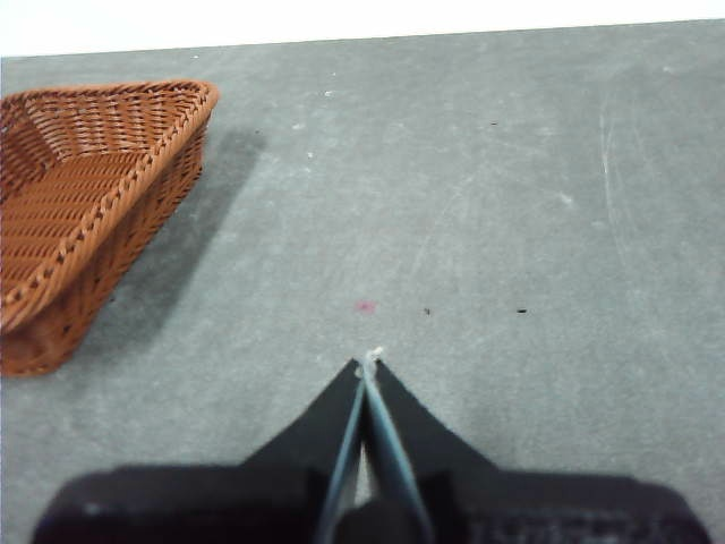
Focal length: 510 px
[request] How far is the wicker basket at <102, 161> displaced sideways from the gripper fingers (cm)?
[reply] 23.6 left
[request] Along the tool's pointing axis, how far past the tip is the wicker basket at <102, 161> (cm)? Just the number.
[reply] 34.2
